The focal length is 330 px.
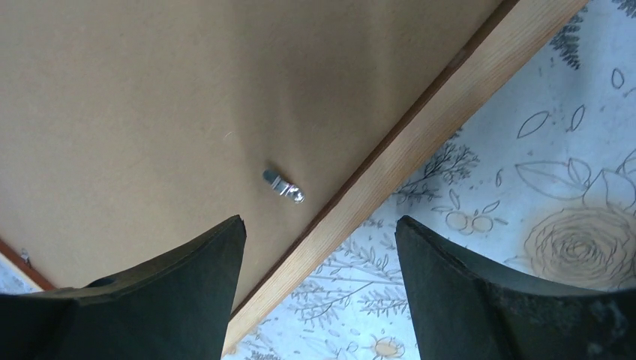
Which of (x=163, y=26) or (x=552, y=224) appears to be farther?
(x=163, y=26)

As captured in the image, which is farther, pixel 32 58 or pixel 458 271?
pixel 32 58

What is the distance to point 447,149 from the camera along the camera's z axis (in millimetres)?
134

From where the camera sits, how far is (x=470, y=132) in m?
0.128

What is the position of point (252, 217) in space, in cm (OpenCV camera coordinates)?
(-3.8, 1.9, 18.1)

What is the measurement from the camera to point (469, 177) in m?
0.135

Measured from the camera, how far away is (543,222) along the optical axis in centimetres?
13.1

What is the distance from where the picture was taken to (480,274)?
0.258 feet

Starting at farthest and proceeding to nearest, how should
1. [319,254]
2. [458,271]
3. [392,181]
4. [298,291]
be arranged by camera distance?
[298,291], [319,254], [392,181], [458,271]

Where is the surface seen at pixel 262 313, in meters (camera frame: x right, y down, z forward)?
(-0.039, 0.085, 0.213)

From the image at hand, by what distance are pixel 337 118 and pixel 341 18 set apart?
0.127 feet

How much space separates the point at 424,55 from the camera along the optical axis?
0.118 metres

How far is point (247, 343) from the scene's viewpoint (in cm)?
25.2

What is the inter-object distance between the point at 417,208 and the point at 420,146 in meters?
0.033

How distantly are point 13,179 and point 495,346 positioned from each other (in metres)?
0.350

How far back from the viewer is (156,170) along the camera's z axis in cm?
19.3

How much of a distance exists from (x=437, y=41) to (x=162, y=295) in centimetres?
11.6

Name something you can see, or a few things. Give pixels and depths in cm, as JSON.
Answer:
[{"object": "rail", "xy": [420, 142], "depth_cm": 13.0}]
